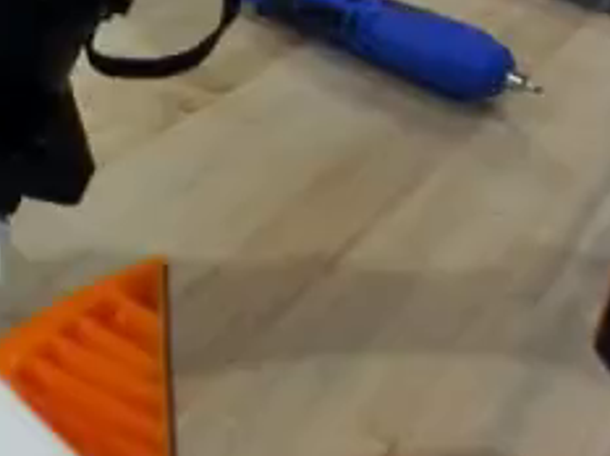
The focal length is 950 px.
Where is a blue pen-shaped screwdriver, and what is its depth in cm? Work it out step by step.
Position in the image: (375, 24)
Opposite edges: (374, 67), (398, 1)
Span in the image = √((398 - 374)² + (67 - 1)²) = 70 px
True span ≈ 4.6 cm
Depth = focal length · true span / span in the image = 950 · 4.6 / 70 = 62.4 cm
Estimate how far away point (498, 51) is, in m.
0.60
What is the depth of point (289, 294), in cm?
45.1
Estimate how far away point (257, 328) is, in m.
0.43
